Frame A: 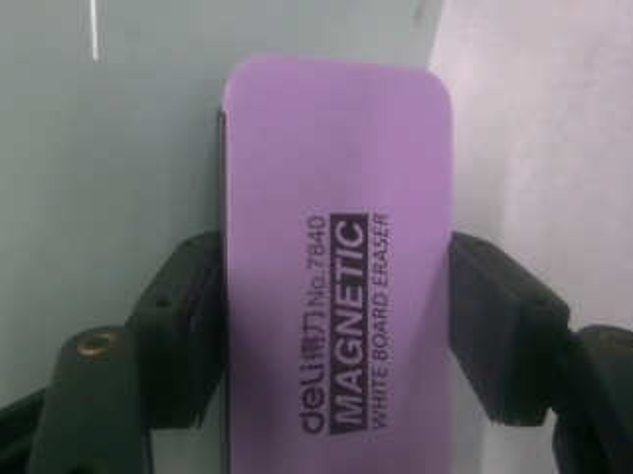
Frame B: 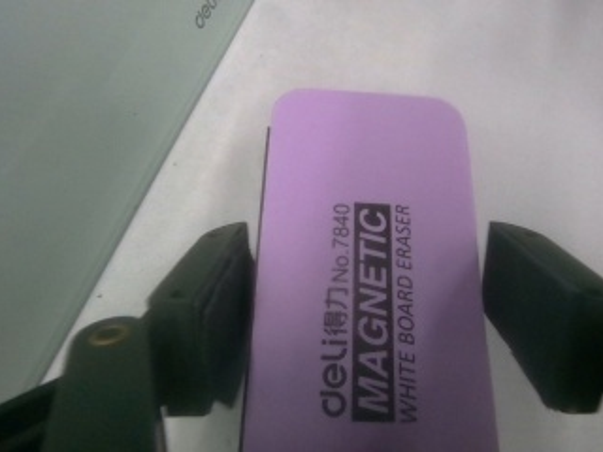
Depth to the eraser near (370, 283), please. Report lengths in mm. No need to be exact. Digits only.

78

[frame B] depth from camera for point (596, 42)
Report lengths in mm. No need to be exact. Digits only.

151

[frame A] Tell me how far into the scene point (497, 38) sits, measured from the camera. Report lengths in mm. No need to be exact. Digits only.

183

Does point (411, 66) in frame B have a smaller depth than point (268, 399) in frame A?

No

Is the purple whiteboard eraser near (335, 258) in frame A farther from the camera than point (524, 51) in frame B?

No

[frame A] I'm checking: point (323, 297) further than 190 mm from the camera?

No

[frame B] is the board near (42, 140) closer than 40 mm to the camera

No

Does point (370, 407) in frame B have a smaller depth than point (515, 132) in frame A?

Yes

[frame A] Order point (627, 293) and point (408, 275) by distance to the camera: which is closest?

point (408, 275)

